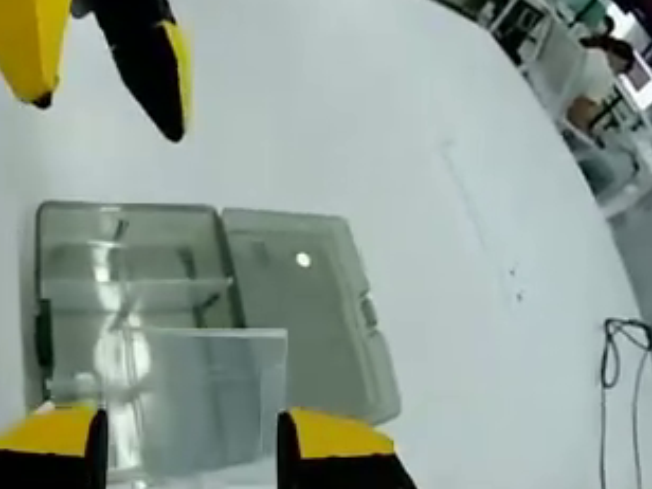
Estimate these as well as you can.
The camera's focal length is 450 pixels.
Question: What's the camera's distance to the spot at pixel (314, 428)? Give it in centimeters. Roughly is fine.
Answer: 10 cm

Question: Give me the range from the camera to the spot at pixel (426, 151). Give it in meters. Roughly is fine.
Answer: 0.56 m

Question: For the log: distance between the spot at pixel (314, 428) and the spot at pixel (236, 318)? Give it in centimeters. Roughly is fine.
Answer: 17 cm

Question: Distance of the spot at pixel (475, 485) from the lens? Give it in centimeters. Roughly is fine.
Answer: 36 cm

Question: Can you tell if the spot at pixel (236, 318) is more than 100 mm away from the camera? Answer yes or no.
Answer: Yes

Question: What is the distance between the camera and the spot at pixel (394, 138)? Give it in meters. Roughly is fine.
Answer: 0.53 m

